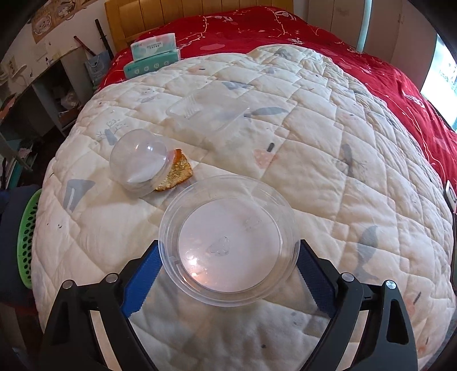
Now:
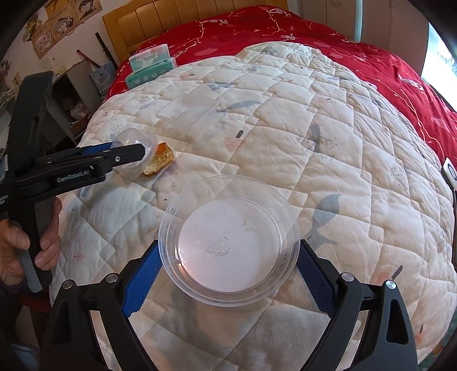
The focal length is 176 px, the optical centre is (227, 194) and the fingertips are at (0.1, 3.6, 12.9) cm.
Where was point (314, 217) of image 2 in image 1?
[358, 253]
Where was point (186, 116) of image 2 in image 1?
[202, 116]
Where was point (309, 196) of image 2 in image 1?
[350, 228]
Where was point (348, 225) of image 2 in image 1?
[386, 259]
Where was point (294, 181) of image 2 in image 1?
[335, 210]
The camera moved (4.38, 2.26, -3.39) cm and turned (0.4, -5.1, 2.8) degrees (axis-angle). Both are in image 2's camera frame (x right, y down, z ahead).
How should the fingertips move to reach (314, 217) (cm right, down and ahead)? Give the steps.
Same point in image 1: (358, 253)
Lens distortion: too large to triangulate
Estimated depth ≈ 12.8 cm
Right of the camera ≈ 6.9 cm
Down from the camera ≈ 1.9 cm
From the fingertips = (right, down, depth) - fingertips = (6.9, 1.9, 12.8) - (0.1, 3.6, 12.9) = (6.8, -1.7, -0.1) cm
Between the fingers? no
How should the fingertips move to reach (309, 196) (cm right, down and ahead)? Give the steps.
Same point in image 1: (350, 228)
Lens distortion: too large to triangulate
Estimated depth ≈ 14.4 cm
Right of the camera ≈ 7.2 cm
Down from the camera ≈ 0.2 cm
From the fingertips = (right, down, depth) - fingertips = (7.2, 0.2, 14.4) - (0.1, 3.6, 12.9) = (7.1, -3.4, 1.5) cm
Between the fingers? no
